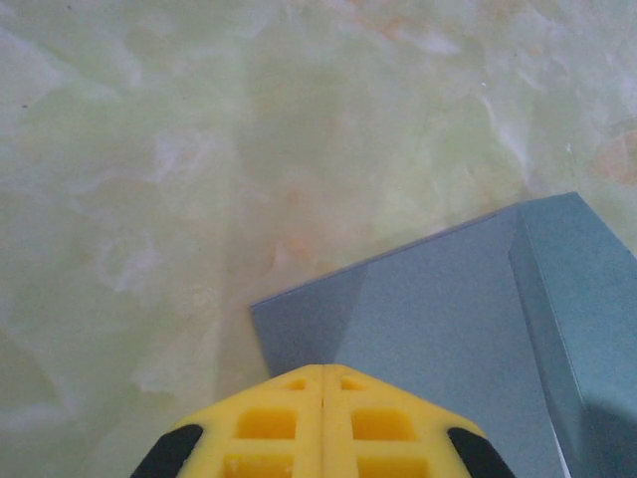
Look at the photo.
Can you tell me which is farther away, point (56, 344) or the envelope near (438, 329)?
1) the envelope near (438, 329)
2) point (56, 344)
1) the envelope near (438, 329)
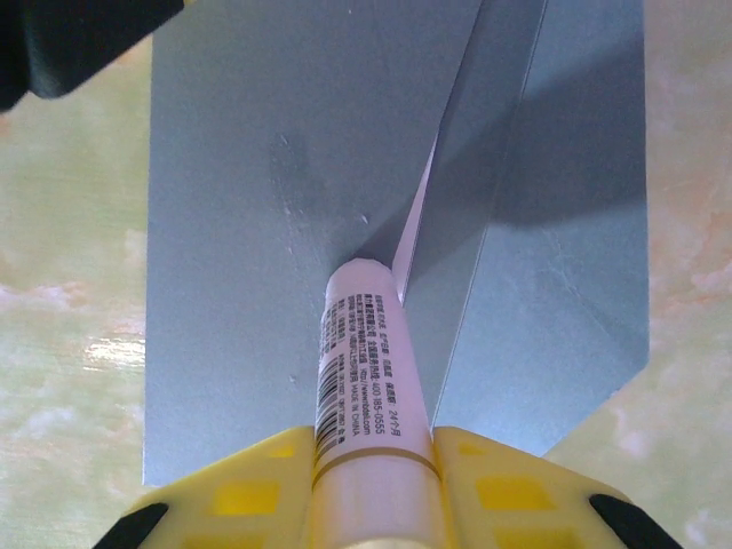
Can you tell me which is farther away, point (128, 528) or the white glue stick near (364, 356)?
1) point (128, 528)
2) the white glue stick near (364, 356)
2) the white glue stick near (364, 356)
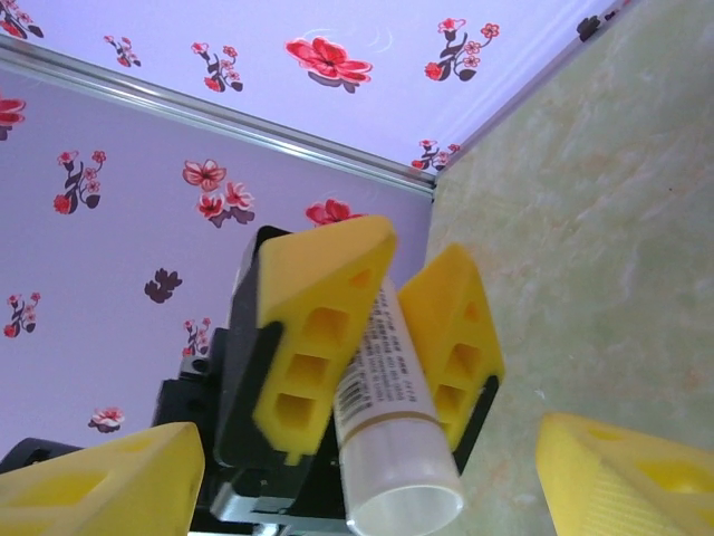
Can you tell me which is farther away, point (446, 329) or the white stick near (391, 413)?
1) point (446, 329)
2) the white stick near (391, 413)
1) point (446, 329)
